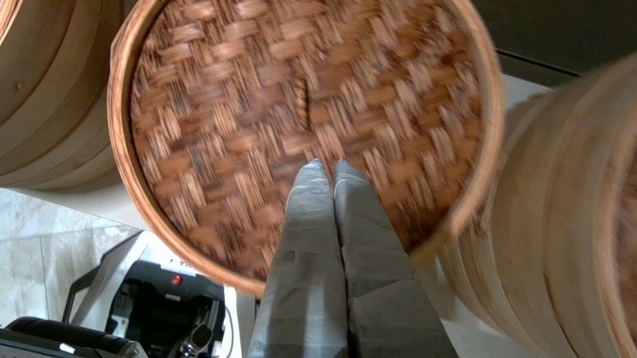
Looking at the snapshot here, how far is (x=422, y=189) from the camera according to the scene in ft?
0.90

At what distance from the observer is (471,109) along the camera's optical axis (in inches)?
11.06

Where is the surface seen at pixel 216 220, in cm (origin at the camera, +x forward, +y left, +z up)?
(27.0, 7.2, -2.9)

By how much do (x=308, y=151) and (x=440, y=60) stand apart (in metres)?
0.11

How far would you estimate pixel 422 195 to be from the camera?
275 mm

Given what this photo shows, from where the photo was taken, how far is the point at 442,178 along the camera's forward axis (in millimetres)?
277

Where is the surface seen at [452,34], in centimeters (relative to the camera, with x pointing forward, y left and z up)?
(28.2, -9.5, 10.2)

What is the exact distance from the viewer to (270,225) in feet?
0.89

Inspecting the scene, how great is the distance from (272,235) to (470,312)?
0.29 m

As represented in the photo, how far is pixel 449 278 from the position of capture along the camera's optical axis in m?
0.44

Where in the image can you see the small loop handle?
(301, 101)

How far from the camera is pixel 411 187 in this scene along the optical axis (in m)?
0.28

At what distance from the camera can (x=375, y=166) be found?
27.3cm
